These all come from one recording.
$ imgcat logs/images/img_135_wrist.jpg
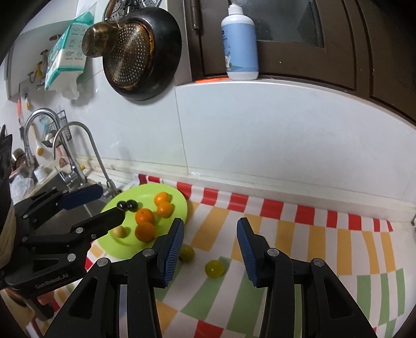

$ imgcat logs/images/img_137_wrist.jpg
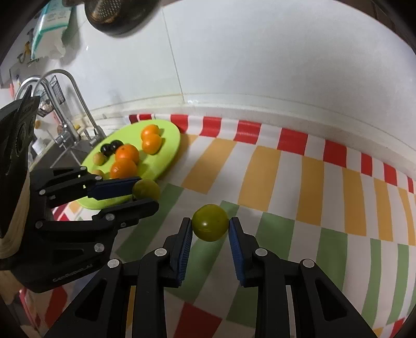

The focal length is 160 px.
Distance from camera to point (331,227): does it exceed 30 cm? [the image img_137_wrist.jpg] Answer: no
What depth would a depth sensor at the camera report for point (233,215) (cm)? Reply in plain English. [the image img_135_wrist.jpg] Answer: Looking through the camera, point (233,215) is about 31.8 cm away.
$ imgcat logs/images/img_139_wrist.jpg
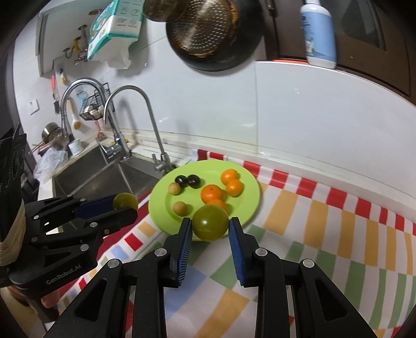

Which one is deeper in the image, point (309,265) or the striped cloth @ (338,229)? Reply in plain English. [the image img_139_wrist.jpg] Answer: When the striped cloth @ (338,229) and point (309,265) are compared by camera distance, the farther is the striped cloth @ (338,229).
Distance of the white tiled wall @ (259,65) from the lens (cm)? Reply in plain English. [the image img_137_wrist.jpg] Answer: The white tiled wall @ (259,65) lies at roughly 17.8 cm from the camera.
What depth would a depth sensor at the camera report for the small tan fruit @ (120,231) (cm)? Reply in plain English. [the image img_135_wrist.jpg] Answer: The small tan fruit @ (120,231) is at a depth of 26.7 cm.
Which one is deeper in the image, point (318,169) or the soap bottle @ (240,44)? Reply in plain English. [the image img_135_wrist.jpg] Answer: Depth comparison of the soap bottle @ (240,44) and point (318,169): the farther is point (318,169).
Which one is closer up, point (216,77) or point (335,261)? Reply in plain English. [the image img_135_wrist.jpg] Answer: Of point (216,77) and point (335,261), the shallower in depth is point (335,261).
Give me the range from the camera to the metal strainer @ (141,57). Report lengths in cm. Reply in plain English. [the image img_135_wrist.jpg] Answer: The depth of the metal strainer @ (141,57) is 20.7 cm.
